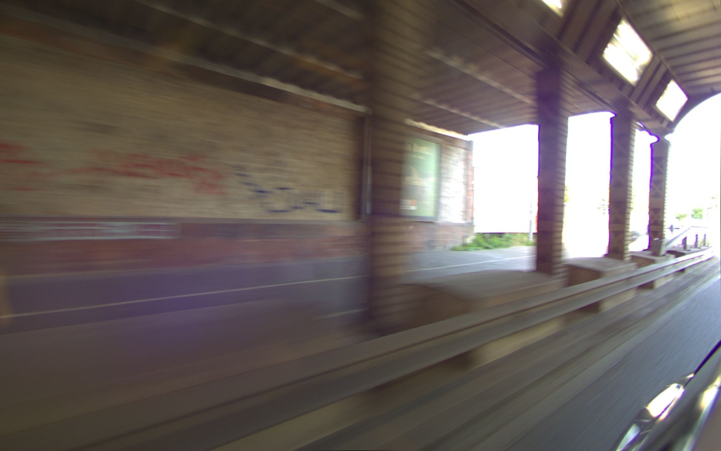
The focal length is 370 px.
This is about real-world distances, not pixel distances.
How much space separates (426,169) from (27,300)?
10.8m

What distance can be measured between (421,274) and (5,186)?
7720 mm

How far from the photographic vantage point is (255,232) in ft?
29.1

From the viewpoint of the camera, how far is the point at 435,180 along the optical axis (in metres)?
13.2

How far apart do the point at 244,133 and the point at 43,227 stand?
4.20m

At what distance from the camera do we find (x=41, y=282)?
5.95 metres

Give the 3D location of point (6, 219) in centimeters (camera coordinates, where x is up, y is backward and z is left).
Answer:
(2, -608, 570)

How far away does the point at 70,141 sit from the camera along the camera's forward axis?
6.67 meters

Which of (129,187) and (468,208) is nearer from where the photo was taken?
(129,187)

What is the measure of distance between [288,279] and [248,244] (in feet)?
7.18

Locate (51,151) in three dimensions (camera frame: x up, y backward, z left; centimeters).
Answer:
(118, -652, 532)

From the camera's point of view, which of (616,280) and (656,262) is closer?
(616,280)

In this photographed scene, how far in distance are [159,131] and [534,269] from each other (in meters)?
7.40

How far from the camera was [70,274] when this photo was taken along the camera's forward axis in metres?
6.55

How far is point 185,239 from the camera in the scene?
25.8 ft

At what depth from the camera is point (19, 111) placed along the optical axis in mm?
6225

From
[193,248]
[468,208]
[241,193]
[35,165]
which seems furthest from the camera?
[468,208]

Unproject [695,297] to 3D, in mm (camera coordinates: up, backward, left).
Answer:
(-1470, -7482, -6815)

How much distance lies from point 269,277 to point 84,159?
3.96 metres

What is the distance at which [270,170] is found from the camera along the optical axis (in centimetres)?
925

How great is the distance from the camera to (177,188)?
7.88 meters

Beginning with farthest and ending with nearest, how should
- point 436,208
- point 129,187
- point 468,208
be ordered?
point 468,208, point 436,208, point 129,187

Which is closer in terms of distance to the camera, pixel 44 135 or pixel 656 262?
pixel 44 135
